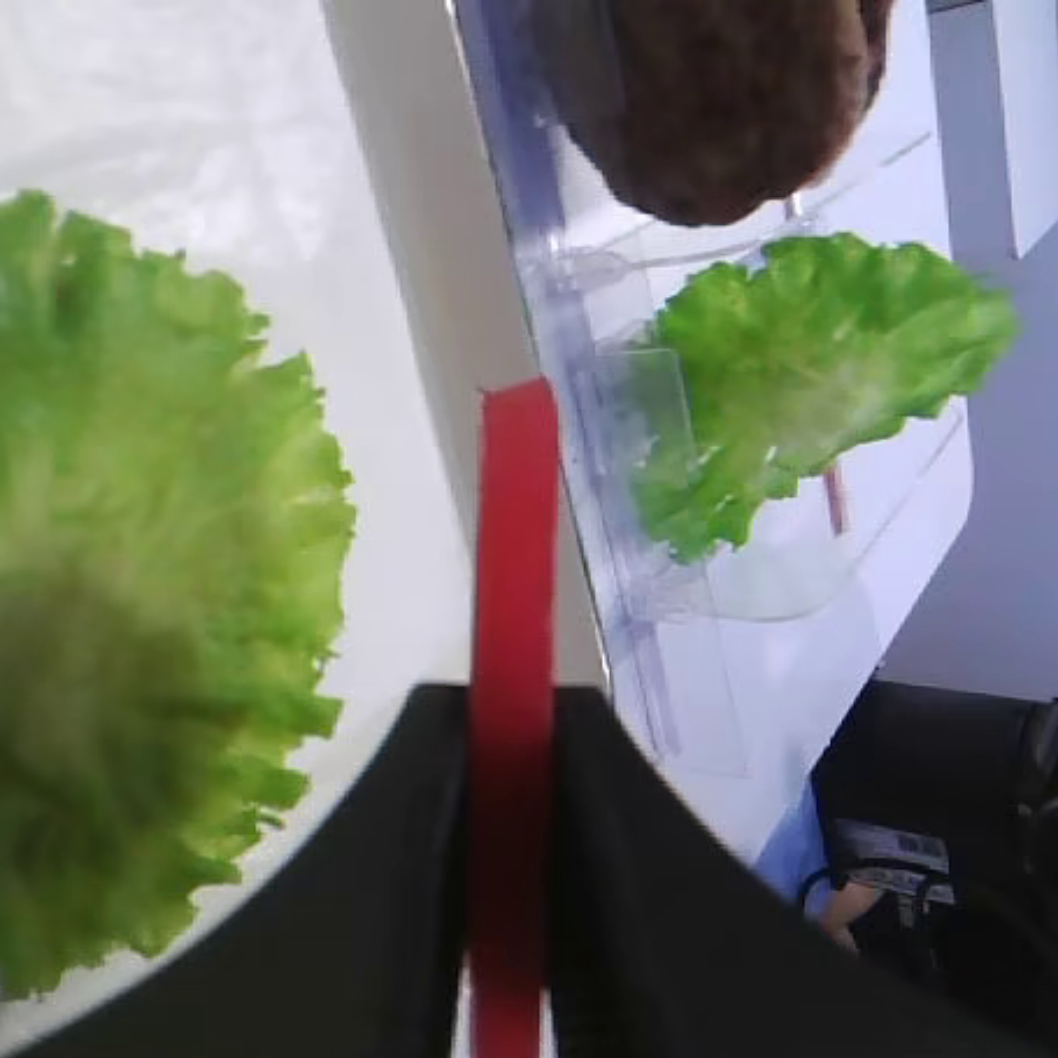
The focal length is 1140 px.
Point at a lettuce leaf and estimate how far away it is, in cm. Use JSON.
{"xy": [54, 512], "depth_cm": 17.2}
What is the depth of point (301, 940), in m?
0.070
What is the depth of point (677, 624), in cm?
35.0
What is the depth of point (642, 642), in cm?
35.4
